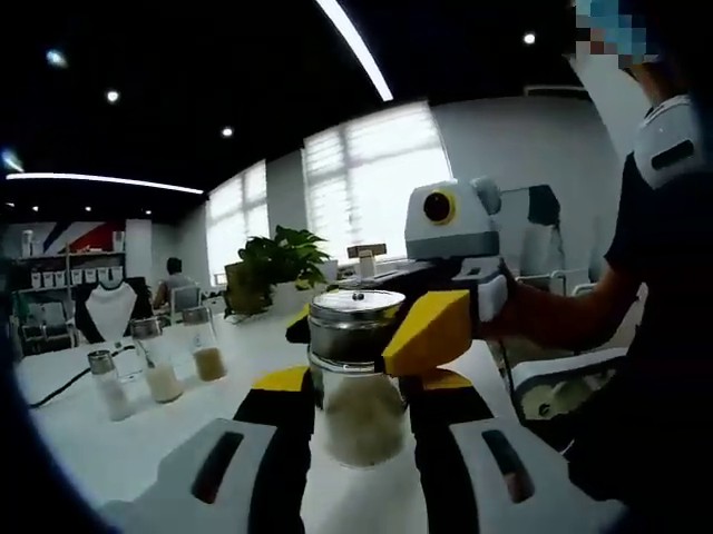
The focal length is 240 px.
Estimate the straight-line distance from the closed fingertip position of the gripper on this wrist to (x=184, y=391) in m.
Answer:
0.33

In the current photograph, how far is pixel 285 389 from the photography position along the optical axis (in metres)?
0.08

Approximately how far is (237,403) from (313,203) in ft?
8.80

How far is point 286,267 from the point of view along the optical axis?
878 mm

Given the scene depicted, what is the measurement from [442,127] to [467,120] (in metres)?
0.29

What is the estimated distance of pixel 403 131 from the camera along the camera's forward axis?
88.82 inches

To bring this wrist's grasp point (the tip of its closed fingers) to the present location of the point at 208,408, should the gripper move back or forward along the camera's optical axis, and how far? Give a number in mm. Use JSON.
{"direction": "forward", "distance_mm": 84}

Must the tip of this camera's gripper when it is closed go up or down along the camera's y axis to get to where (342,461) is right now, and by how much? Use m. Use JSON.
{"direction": "down", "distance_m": 0.048}

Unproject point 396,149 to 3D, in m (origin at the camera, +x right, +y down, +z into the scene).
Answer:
(0.349, -1.259, 2.305)

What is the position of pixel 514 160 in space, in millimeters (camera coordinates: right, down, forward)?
(1510, -1057, 1829)

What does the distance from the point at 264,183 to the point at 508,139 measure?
3.14 meters

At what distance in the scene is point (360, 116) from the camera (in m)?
2.40

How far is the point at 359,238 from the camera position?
2518 mm

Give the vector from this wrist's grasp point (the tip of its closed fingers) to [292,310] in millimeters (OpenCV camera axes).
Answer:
(-274, 125, 747)

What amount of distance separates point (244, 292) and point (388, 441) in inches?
40.10

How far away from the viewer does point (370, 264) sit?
1133 mm

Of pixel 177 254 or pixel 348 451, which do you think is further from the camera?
pixel 177 254

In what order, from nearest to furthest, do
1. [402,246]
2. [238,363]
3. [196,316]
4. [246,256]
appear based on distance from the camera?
[196,316] < [238,363] < [246,256] < [402,246]

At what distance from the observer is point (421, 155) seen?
221.3 cm

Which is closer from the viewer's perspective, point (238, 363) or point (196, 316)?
point (196, 316)

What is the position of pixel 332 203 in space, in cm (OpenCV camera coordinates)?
(-35.8, -72.2, 261.3)

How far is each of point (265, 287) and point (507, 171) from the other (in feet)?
7.55

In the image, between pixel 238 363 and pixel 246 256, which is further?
pixel 246 256

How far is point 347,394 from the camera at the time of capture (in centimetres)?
8.2

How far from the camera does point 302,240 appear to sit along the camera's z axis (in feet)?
3.04

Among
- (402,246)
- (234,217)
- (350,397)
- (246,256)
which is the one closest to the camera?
(350,397)

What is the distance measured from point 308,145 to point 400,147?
122.1 centimetres
